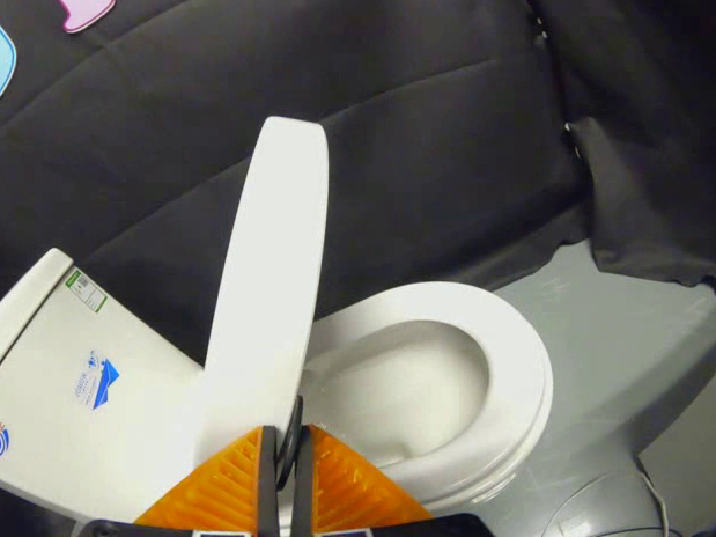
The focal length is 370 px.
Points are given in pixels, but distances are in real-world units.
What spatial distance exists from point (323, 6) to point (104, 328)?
0.797 m

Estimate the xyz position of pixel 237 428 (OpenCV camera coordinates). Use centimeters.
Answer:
(-4.6, 7.5, 13.3)

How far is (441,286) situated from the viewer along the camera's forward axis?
497 millimetres

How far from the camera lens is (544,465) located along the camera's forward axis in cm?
57.7

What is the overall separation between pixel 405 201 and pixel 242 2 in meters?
0.638

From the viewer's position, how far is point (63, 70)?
47.7 centimetres

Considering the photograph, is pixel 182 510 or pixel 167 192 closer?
pixel 182 510

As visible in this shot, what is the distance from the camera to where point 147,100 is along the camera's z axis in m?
0.585

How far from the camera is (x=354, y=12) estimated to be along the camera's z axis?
23.61 inches

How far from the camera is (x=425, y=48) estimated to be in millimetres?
682

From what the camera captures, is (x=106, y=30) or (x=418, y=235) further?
(x=418, y=235)

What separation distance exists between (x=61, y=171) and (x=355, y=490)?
2.848 ft

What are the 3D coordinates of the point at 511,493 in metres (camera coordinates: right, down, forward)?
(0.343, 0.506, 0.566)

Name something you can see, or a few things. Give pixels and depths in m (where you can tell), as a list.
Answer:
- white tank [54,394]: 0.292 m
- open bowl [401,388]: 0.561 m
- toilet seat [517,370]: 0.367 m
- toilet lid [270,278]
- grey floor [633,336]
- black cloth wall [344,58]: 0.658 m

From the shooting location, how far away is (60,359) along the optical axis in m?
0.328

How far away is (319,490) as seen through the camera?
0.308 ft

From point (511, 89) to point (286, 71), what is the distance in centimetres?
56.4

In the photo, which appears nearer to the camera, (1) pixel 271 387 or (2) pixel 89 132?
(1) pixel 271 387
